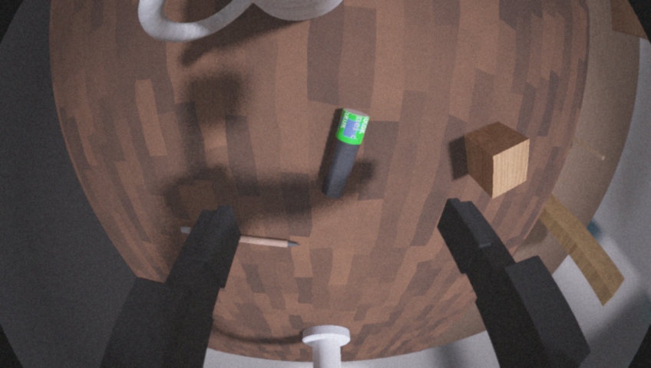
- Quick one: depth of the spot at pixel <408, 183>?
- about 182 millimetres
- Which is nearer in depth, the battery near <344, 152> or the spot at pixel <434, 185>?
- the battery near <344, 152>
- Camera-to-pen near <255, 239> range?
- about 206 millimetres
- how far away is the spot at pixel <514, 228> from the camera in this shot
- about 225 millimetres
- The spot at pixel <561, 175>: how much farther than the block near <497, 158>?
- about 1040 millimetres
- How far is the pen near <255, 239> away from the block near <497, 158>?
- about 222 millimetres
